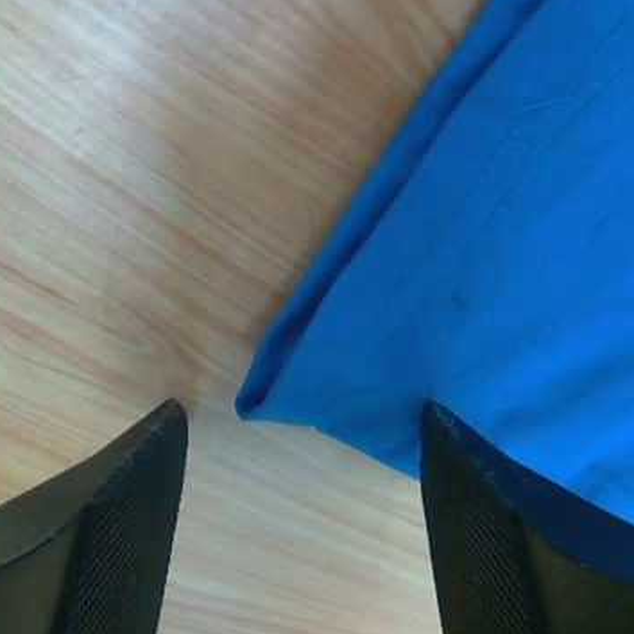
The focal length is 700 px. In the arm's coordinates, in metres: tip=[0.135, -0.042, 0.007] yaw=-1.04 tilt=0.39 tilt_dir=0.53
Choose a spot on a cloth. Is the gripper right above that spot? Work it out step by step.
Cloth: pixel (599, 253)
Spot straight below the gripper: (300, 426)
Offset right in the picture ≈ 0.056 m
Offset up in the picture ≈ 0.039 m
Picture right, in the arm's axes = (cos(yaw), sin(yaw)) = (cos(-1.04), sin(-1.04)) = (0.506, -0.862)
Picture up, in the arm's axes = (-sin(yaw), cos(yaw)) = (0.862, 0.506)
Move = offset right × picture right + offset up × picture up = 0.056 × (0.506, -0.862) + 0.039 × (0.862, 0.506) = (0.062, -0.029) m
Target = tip + move = (0.135, -0.042) + (0.062, -0.029) = (0.197, -0.071) m
Distance to move = √(0.062² + (-0.029)²) = 0.068 m
Lined up (within 0.02 m)? 0.068 ≥ 0.02, so no
